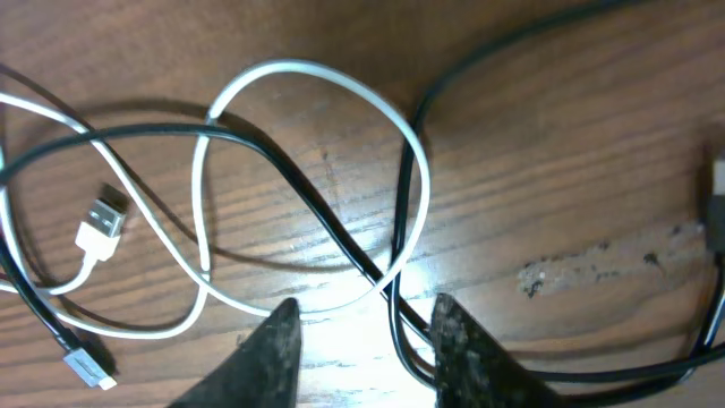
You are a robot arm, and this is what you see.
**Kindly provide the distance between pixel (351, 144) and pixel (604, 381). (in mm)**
146 mm or so.

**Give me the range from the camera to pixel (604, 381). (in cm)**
Looks like 15.4 cm.

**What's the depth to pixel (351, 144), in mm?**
It's 135 mm away.

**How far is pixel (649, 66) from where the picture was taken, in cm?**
I'd estimate 11.7 cm.

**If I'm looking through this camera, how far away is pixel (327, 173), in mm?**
Close to 139 mm.

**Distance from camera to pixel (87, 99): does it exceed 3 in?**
yes

